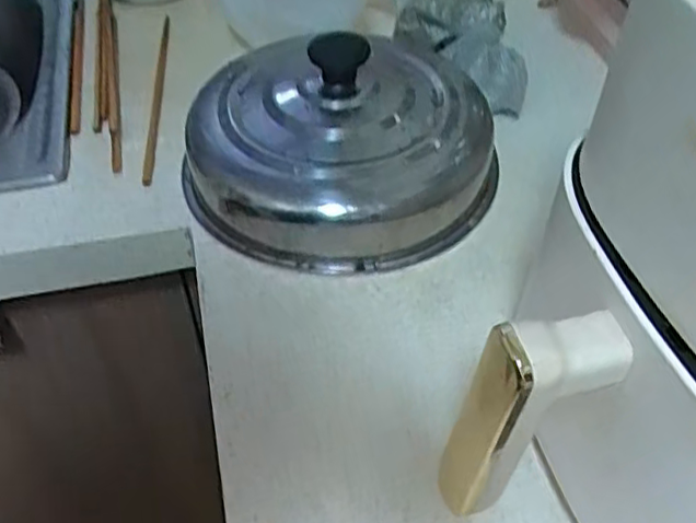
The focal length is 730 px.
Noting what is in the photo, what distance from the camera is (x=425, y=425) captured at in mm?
447

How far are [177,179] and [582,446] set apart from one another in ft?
1.319

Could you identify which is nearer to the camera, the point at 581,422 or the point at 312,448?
the point at 581,422

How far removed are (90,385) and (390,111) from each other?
0.429m

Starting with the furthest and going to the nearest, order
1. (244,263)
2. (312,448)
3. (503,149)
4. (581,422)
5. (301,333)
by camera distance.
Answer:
1. (503,149)
2. (244,263)
3. (301,333)
4. (312,448)
5. (581,422)

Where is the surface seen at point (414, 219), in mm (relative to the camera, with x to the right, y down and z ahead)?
(49, -31, 539)

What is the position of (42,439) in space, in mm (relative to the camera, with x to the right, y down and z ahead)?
(-338, 197, 805)

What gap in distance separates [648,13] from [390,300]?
288 mm

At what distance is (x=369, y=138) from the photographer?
560 mm

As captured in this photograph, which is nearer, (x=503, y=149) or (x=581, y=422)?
(x=581, y=422)

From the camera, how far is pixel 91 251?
59.0cm

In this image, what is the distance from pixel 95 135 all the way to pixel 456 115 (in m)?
0.334

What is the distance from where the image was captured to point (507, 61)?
0.705 meters

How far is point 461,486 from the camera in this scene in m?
0.353

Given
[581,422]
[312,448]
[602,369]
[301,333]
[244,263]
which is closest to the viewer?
[602,369]

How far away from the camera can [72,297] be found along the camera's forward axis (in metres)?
0.644

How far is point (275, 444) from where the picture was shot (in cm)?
45.0

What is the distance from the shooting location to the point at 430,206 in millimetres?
540

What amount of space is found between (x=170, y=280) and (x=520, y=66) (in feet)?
1.285

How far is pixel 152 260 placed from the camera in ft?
1.995

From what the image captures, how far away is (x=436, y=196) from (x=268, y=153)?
0.135m

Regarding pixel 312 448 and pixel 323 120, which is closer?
pixel 312 448

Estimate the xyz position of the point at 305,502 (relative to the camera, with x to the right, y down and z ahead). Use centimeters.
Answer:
(-2.4, 13.9, 41.9)
